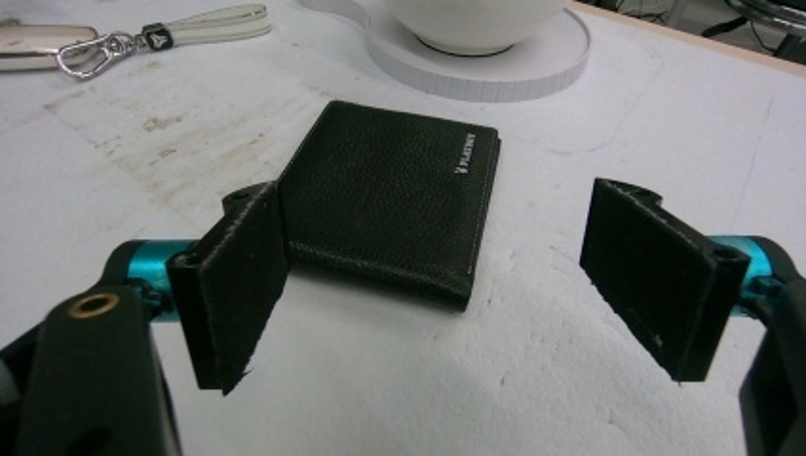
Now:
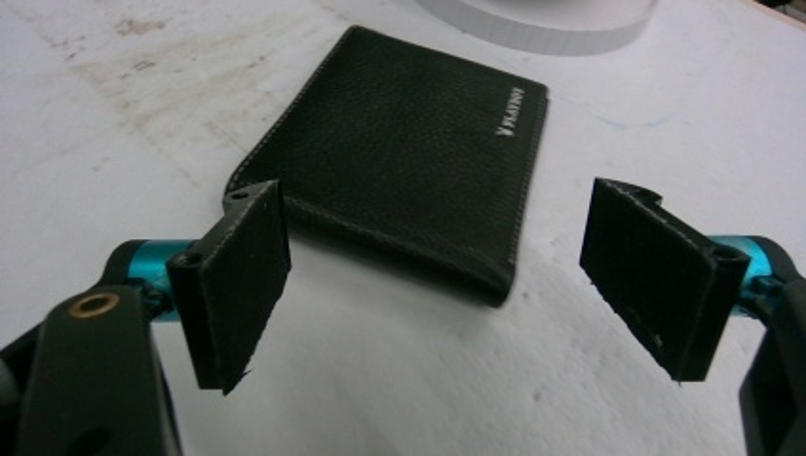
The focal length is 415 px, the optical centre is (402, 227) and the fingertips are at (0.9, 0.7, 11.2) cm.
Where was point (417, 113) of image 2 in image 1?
[387, 163]
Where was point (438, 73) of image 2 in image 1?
[403, 129]
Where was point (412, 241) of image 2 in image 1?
[386, 264]
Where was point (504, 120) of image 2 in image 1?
[461, 161]
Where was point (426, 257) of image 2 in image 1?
[399, 276]
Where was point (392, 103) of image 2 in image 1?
[367, 158]
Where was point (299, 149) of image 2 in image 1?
[293, 203]
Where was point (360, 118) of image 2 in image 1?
[341, 173]
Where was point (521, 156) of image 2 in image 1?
[477, 188]
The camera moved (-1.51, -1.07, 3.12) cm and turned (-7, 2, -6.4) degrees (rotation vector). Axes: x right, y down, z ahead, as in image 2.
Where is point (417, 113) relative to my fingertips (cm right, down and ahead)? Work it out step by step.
In image 1: (387, 163)
Lens distortion: small
Without the rotation = (387, 163) rotated by (7, -2, 6.4) degrees = (382, 108)
Shift in x = 382 - 417 = -35 px
Pixels from centre = 382 - 402 = -20 px
Depth = (focal length · move right - pixels from centre · move ahead) / shift = (415 · (-1.51) - (-20) · 3.12) / (-35) = (-626.65 - (-62.4)) / (-35) = -564.25 / (-35) = 16.1 cm
Right of the camera = (x - centre x) · depth / focal length = (417 - 402) · 16.1 / 415 = 0.6 cm
Down from the camera = (y - centre y) · depth / focal length = (113 - 227) · 16.1 / 415 = -4.4 cm
Offset = (right, down, depth) - fingertips = (0.6, -4.4, 16.1) - (0.9, 0.7, 11.2) = (-0.3, -5.1, 4.9) cm
Would closing now pinch that exact spot? no
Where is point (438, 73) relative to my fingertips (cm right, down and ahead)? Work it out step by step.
In image 1: (403, 129)
Lens distortion: small
Without the rotation = (403, 129) rotated by (7, -2, 6.4) degrees = (403, 74)
Shift in x = 403 - 438 = -35 px
Pixels from centre = 403 - 402 = 1 px
Depth = (focal length · move right - pixels from centre · move ahead) / shift = (415 · (-1.51) - 1 · 3.12) / (-35) = (-626.65 - 3.12) / (-35) = -629.77 / (-35) = 18.0 cm
Right of the camera = (x - centre x) · depth / focal length = (438 - 402) · 18.0 / 415 = 1.6 cm
Down from the camera = (y - centre y) · depth / focal length = (73 - 227) · 18.0 / 415 = -6.7 cm
Offset = (right, down, depth) - fingertips = (1.6, -6.7, 18.0) - (0.9, 0.7, 11.2) = (0.7, -7.4, 6.8) cm
Would closing now pinch that exact spot? no
